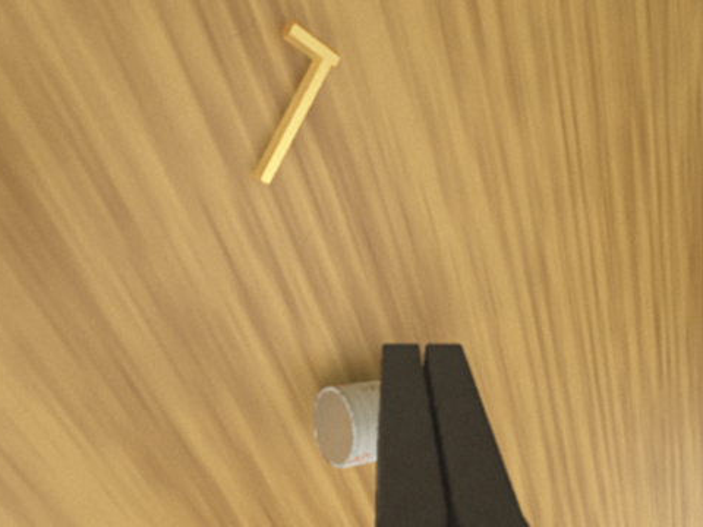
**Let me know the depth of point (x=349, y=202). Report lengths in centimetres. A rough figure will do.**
approx. 25 centimetres

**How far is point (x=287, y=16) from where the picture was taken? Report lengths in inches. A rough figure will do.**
approx. 8 inches

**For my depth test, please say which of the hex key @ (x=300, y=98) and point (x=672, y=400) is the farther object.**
point (x=672, y=400)

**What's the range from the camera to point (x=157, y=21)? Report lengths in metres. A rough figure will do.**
approx. 0.19 metres

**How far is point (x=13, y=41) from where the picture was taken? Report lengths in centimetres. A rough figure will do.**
approx. 17 centimetres

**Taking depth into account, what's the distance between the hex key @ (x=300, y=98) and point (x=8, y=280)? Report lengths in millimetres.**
approx. 112 millimetres

